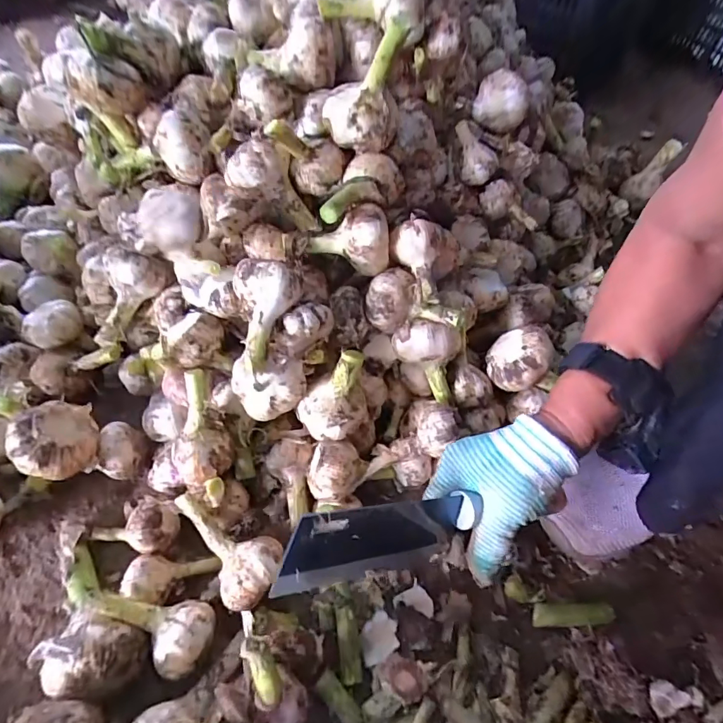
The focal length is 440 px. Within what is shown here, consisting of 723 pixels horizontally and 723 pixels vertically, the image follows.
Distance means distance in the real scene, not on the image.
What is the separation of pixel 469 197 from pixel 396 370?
0.201m

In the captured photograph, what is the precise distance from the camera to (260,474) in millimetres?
408

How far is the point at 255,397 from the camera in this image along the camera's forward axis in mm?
367

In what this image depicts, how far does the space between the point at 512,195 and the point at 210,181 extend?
1.017 ft

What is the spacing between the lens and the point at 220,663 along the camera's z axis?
1.095 feet

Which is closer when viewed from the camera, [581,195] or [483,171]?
[483,171]

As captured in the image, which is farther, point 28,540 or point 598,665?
point 28,540

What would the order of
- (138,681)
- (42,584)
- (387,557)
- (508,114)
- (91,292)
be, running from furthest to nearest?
(508,114), (91,292), (42,584), (138,681), (387,557)

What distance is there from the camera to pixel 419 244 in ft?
1.222

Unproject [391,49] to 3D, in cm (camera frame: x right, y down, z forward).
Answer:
(2.2, -22.9, 32.4)

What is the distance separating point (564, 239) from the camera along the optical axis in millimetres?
597

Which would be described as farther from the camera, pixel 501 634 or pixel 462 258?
pixel 462 258

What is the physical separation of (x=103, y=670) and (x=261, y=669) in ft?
0.423

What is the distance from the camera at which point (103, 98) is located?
39.8 centimetres

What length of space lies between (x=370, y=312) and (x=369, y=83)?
7.10 inches

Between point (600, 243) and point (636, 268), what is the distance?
0.329m

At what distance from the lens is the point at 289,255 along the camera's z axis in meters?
0.383

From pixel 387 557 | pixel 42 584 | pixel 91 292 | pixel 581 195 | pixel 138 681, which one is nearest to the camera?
pixel 387 557

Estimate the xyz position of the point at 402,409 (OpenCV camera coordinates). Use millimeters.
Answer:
(42, 49, 451)

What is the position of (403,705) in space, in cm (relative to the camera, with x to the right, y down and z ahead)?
(3.0, 24.7, 31.7)

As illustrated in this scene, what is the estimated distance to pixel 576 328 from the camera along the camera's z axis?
484mm

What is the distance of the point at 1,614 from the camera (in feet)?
1.168

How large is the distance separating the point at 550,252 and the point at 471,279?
0.702ft
